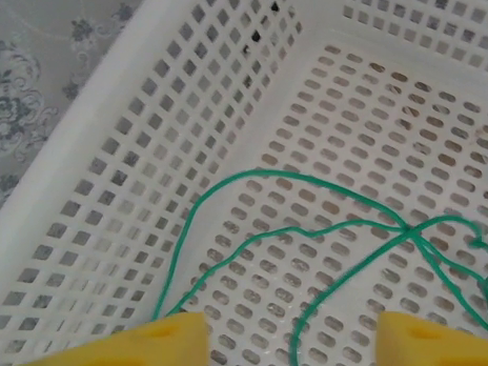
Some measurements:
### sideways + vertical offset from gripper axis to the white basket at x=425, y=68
Right 8.4 centimetres; up 2.3 centimetres

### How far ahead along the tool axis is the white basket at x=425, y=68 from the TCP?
Approx. 19.4 centimetres

